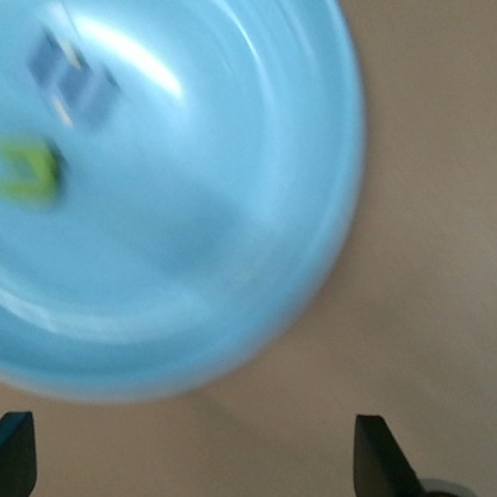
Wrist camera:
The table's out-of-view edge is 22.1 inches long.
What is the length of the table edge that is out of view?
22.1 inches
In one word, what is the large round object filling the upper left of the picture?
Plate
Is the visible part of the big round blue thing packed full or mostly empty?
Mostly empty
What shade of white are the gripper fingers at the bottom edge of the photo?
They're black, not white
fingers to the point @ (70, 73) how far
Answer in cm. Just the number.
14.0
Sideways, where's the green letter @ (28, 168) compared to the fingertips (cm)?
6.8 to the left
